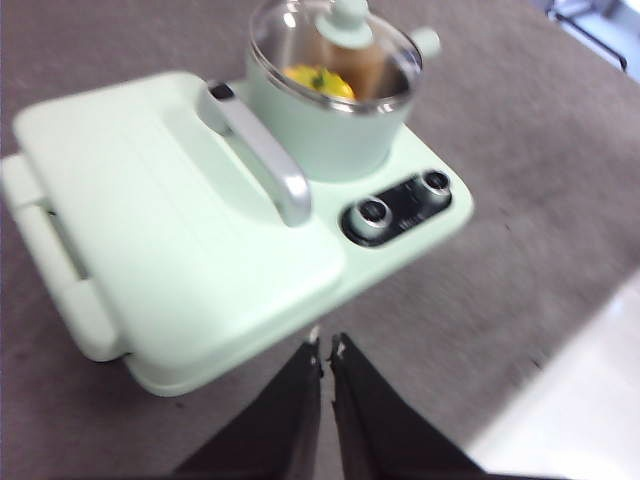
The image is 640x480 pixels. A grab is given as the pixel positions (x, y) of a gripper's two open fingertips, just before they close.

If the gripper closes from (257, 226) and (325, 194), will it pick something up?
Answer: No

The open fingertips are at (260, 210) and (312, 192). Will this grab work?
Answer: No

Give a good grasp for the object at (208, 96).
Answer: [[217, 166], [289, 146]]

